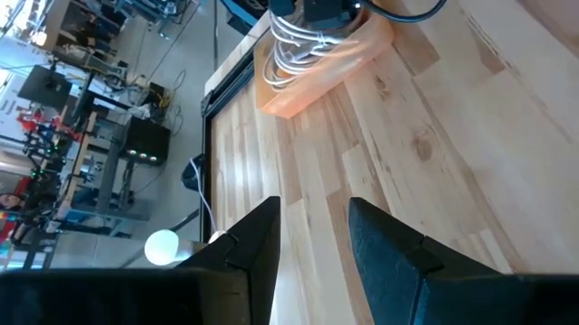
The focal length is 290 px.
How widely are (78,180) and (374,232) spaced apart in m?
3.837

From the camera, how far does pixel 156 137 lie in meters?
3.652

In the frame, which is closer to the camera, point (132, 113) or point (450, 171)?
point (450, 171)

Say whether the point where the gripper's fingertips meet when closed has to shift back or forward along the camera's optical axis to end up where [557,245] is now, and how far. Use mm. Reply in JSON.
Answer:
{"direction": "forward", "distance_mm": 131}

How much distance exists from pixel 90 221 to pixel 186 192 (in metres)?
1.582

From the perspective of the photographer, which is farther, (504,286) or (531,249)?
(531,249)

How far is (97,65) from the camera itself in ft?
14.262

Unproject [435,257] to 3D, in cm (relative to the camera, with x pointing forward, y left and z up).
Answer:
(6.3, -3.1, -2.0)

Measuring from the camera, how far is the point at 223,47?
347.1cm

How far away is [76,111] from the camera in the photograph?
3590mm

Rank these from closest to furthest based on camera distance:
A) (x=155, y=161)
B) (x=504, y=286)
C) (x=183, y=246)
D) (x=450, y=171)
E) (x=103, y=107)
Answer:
(x=504, y=286)
(x=450, y=171)
(x=183, y=246)
(x=155, y=161)
(x=103, y=107)

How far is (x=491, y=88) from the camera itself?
0.314 metres

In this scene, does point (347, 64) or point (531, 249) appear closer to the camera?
point (531, 249)

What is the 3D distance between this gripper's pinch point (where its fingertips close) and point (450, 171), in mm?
268

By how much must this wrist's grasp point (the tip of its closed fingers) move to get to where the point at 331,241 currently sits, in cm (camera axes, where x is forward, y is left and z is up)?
(29.7, -4.5, -8.7)

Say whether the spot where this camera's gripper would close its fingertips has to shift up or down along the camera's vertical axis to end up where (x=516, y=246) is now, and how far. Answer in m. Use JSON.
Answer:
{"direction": "down", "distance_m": 0.053}

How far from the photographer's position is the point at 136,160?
3532 mm

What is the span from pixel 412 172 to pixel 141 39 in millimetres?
6342

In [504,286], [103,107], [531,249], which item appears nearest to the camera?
[504,286]

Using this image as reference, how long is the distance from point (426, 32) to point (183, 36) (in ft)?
17.481

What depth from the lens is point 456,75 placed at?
1.140 ft

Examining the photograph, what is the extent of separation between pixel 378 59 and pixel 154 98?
4482 millimetres

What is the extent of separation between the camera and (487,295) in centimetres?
4.2

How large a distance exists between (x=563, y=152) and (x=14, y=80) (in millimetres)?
5324

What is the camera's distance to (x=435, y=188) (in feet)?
1.071

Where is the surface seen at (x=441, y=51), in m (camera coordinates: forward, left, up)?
(0.372, -0.192, 0.147)

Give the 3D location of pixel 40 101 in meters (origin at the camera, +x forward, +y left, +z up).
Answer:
(3.465, 3.005, 0.765)
